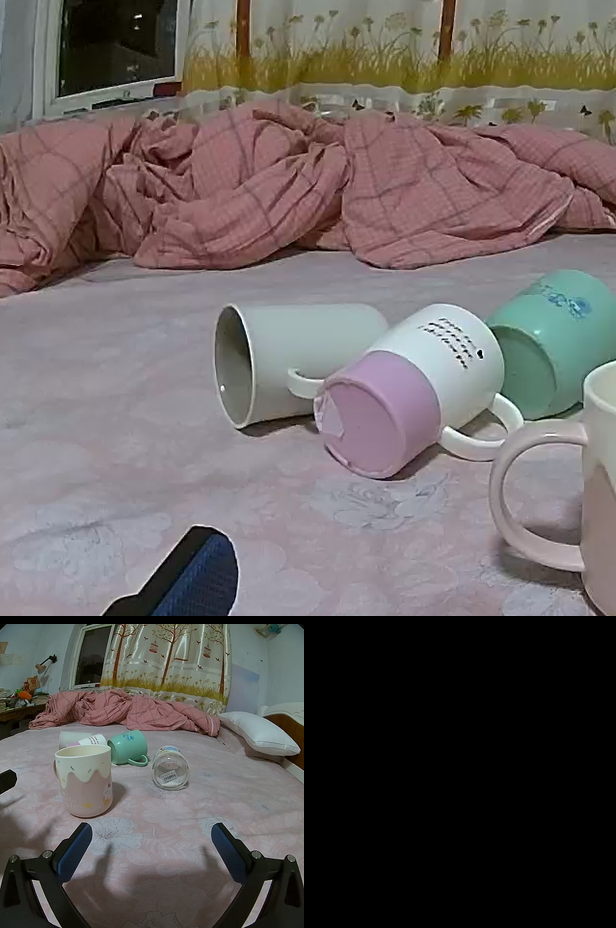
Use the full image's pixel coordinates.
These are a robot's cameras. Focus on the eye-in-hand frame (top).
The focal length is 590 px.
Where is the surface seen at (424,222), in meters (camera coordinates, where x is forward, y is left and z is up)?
(1.006, -0.197, 0.149)

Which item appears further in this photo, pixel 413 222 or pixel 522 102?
pixel 522 102

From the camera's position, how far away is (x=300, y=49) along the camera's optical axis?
1.252m

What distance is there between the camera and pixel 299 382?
364mm

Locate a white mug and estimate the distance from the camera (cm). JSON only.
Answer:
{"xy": [284, 360], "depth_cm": 37.2}

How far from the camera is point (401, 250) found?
0.939m

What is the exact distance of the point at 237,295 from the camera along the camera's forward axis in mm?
775

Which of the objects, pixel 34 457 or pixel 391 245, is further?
pixel 391 245

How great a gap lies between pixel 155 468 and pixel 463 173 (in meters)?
0.887

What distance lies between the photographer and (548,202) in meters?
1.046

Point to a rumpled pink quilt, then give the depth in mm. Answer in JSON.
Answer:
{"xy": [293, 191], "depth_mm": 1027}

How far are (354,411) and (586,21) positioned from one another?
1187 millimetres

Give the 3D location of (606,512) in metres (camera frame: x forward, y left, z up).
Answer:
(0.171, -0.097, -0.069)

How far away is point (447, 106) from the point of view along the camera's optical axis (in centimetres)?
126.1

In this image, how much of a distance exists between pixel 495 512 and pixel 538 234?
2.963ft

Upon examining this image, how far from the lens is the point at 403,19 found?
4.110 ft

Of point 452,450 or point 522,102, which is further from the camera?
point 522,102

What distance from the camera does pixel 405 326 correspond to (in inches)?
14.38

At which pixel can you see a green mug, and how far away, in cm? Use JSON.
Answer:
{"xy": [563, 340], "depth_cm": 35.5}

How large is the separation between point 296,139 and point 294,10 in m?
0.369
